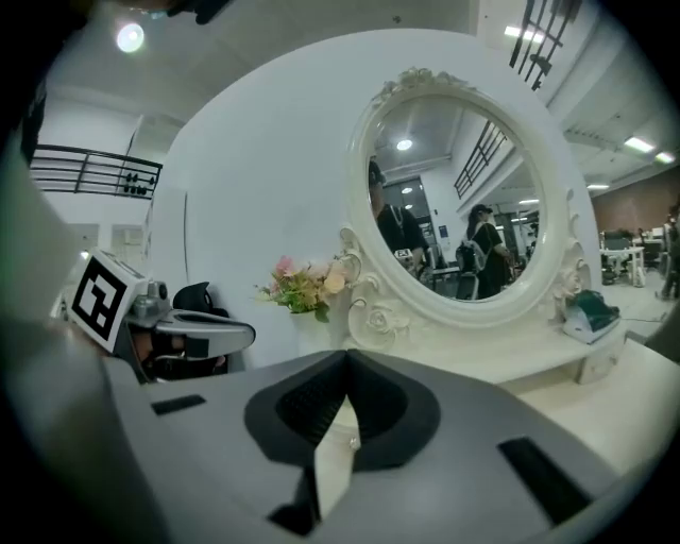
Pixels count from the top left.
**Depth estimate for the surface at (243, 342), please. I need it in cm.**
The range from the camera to the surface at (243, 342) is 14.8 cm.

**Depth estimate for the surface at (224, 216), please. I need it in cm.**
The range from the camera to the surface at (224, 216) is 63.6 cm.

**Depth estimate for the surface at (222, 240), please. I need it in cm.**
The range from the camera to the surface at (222, 240) is 64.7 cm.

**Depth estimate for the surface at (457, 360), please. I need it in cm.**
The range from the camera to the surface at (457, 360) is 26.7 cm.

